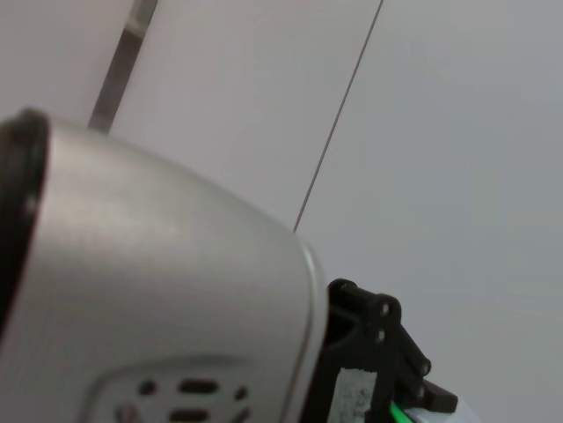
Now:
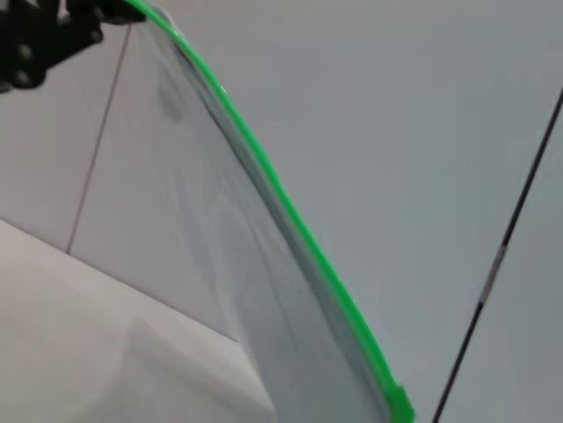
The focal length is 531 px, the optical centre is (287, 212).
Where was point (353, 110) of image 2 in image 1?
[530, 313]
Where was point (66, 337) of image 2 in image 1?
out of view
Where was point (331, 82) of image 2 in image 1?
[505, 281]
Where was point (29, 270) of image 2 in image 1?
out of view
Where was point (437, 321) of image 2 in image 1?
out of view
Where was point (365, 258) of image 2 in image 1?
out of view
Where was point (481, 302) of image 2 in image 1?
out of view
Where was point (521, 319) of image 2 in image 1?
out of view
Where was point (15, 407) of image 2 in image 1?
out of view
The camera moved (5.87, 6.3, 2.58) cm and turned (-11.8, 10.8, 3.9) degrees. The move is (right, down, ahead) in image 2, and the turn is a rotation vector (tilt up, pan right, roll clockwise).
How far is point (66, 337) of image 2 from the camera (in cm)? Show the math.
Same point in image 1: out of view, so can't triangulate
Estimated depth ≈ 41.8 cm
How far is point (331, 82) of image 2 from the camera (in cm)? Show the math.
Same point in image 1: (505, 281)
Lens distortion: small
With the camera's turn undone = (505, 281) rotated by (11.8, -10.8, -3.9) degrees = (395, 159)
Parallax in y = 159 − 82 = 77 px
Pixels from centre = 159 − 212 = -53 px
Depth = (focal length × move down − pixels from centre × move ahead) / parallax = (531 × 6.3 − (-53) × 2.58) / 77 = (3345.3 − (-136.74)) / 77 = 3482.04 / 77 = 45.2 cm
